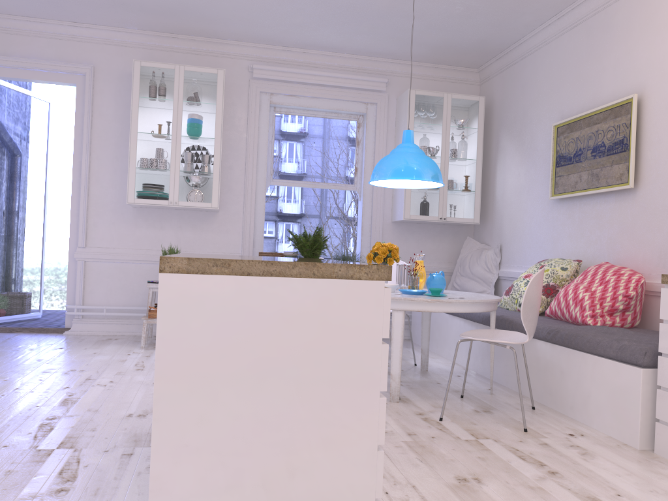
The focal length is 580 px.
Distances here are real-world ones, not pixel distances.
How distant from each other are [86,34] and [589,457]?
5.44 meters

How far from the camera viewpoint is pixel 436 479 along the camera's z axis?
2274 mm

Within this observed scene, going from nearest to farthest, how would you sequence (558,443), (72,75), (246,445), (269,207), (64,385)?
1. (246,445)
2. (558,443)
3. (64,385)
4. (72,75)
5. (269,207)

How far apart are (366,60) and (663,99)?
10.2ft

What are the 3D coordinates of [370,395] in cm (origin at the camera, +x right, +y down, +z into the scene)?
(11, 42, 168)

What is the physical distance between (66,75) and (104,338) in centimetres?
252

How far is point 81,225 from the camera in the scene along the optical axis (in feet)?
18.0

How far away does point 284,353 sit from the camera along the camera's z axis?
1625 mm

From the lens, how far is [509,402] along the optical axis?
356 centimetres

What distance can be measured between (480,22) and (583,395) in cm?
334

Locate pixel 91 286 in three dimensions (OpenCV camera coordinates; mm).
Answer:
(-2319, 340, 5536)

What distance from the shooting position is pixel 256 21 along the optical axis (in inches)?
205

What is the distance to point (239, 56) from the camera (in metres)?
5.80

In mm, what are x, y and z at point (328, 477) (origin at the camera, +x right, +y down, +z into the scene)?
(-16, 647, 1652)

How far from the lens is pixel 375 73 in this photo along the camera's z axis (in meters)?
6.09

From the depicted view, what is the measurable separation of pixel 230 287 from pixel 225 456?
47 centimetres

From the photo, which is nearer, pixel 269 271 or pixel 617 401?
pixel 269 271

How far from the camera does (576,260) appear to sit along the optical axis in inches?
168

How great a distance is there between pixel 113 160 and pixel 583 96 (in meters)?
4.22

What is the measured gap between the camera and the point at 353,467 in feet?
5.47

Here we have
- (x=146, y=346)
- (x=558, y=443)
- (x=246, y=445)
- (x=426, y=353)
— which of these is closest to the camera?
(x=246, y=445)

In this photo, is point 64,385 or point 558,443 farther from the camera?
point 64,385

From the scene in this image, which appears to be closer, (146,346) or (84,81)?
(146,346)
